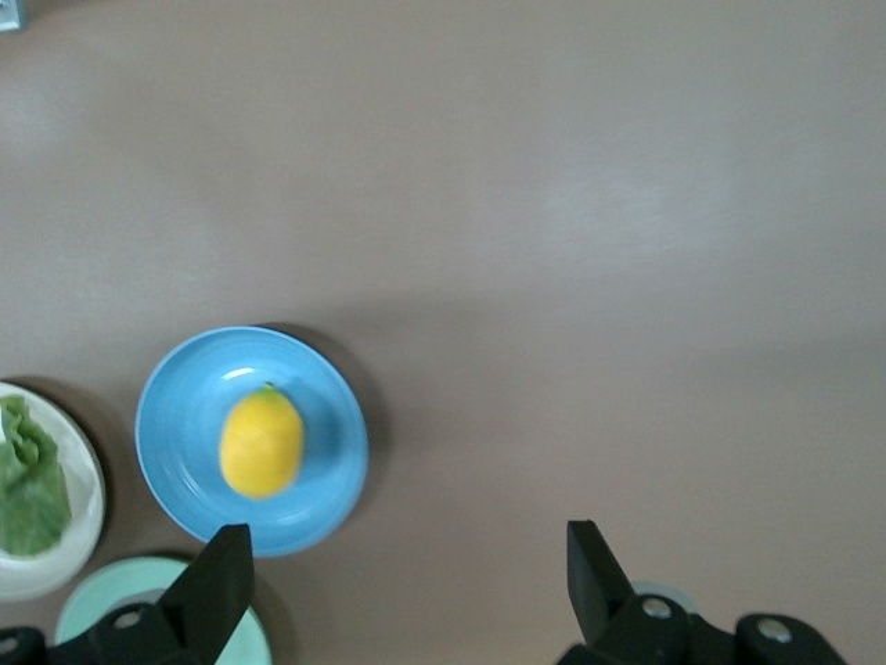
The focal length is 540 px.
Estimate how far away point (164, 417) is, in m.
0.456
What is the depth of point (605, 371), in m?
0.437
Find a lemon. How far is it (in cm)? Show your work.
Pixel: (260, 441)
Edges: (246, 495), (280, 392)
Size in the image = sqrt((280 - 246)^2 + (495 - 392)^2) = 108 px
Physical size ≈ 8.3 cm
Depth = focal length * physical size / size in the image = 540 * 8.3 / 108 = 41.5 cm
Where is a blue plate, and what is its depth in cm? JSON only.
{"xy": [177, 417], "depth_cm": 45.9}
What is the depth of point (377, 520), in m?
0.469
